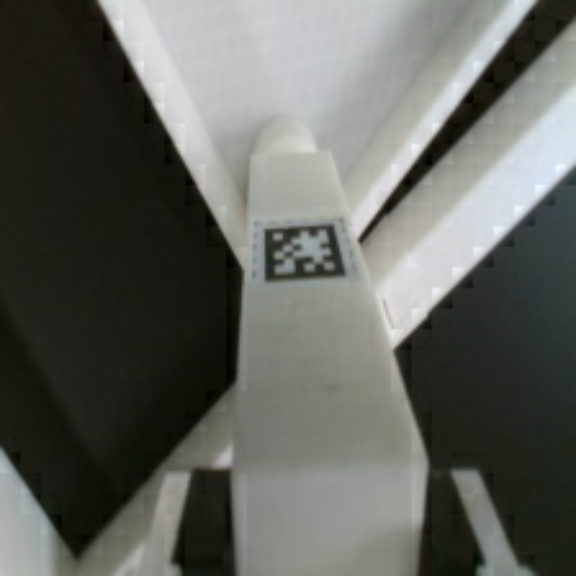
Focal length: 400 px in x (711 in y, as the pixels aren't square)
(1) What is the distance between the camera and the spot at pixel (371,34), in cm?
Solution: Roughly 18.3cm.
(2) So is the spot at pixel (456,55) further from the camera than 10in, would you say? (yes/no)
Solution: No.
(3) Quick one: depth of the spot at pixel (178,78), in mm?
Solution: Roughly 177mm.
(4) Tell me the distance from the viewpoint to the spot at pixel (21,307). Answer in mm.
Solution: Roughly 194mm.
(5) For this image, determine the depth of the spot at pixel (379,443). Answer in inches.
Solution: Roughly 2.7in.
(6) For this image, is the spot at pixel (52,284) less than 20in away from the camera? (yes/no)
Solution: Yes.
